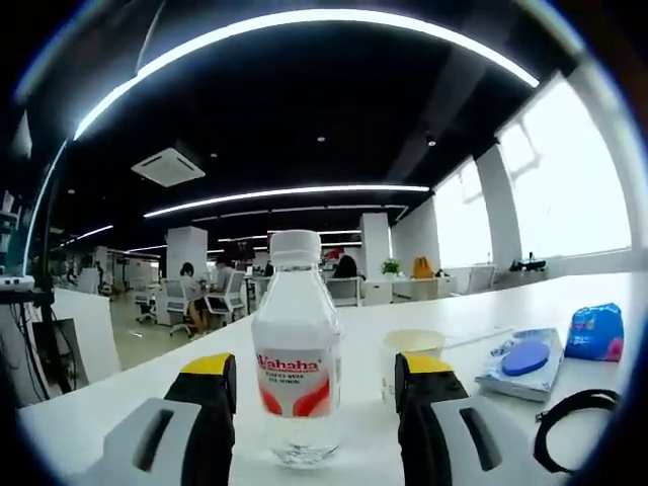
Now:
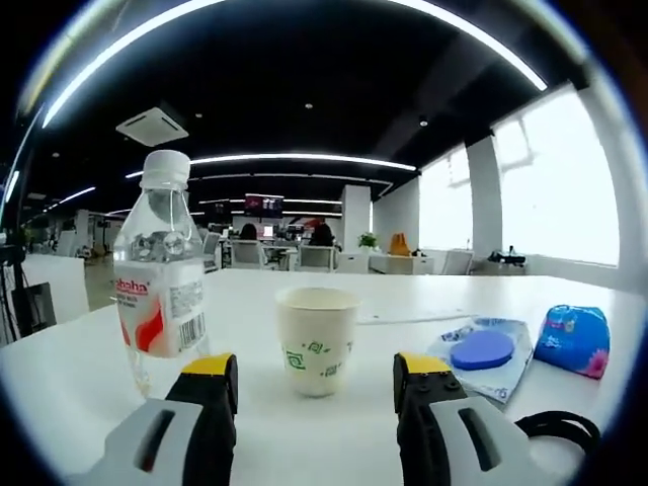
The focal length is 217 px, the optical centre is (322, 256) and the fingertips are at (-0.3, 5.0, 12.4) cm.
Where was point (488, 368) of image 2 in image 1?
[531, 371]
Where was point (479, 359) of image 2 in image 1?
[523, 366]
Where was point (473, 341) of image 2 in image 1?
[516, 352]
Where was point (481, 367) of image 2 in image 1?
[526, 371]
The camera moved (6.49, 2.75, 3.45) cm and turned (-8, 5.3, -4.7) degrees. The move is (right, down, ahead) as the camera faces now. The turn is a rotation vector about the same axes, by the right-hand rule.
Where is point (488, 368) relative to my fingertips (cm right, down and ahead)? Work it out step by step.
In image 1: (531, 371)
Lens distortion: too large to triangulate
Depth ≈ 14.1 cm
Right of the camera ≈ 16.0 cm
Down from the camera ≈ 10.8 cm
Offset = (right, down, depth) − fingertips = (16.0, 10.8, 14.1) − (-0.3, 5.0, 12.4) = (16.3, 5.8, 1.7) cm
Between the fingers? no
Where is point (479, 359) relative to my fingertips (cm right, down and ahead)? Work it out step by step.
In image 1: (523, 366)
Lens distortion: too large to triangulate
Depth ≈ 15.2 cm
Right of the camera ≈ 15.4 cm
Down from the camera ≈ 10.1 cm
Offset = (right, down, depth) − fingertips = (15.4, 10.1, 15.2) − (-0.3, 5.0, 12.4) = (15.7, 5.1, 2.8) cm
Between the fingers? no
